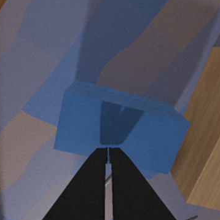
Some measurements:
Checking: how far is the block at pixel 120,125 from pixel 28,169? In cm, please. 15.4cm.
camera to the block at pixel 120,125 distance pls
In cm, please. 15.4cm.
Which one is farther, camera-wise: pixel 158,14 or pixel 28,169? Pixel 28,169.
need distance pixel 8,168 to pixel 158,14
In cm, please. 25.3cm.
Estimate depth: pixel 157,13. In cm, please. 18.1cm.
